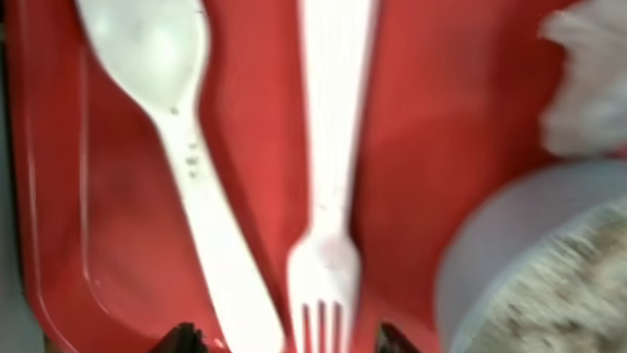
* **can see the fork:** yes
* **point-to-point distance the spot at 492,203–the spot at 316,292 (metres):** 0.071
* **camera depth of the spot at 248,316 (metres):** 0.177
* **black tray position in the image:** can't see any black tray
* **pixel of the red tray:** 432,182
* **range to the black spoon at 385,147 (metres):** not in the image
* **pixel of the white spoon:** 167,112
